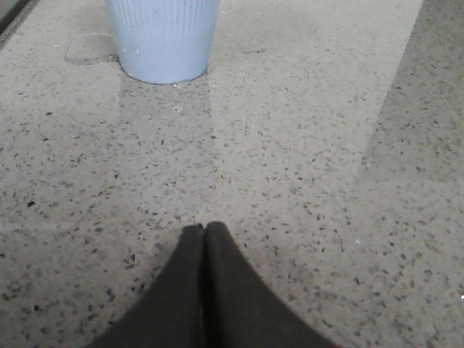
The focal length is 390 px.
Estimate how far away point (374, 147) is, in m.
0.20
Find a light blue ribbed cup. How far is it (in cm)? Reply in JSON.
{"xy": [162, 2], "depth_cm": 20.1}
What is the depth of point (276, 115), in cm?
22.0
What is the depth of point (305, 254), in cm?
14.8
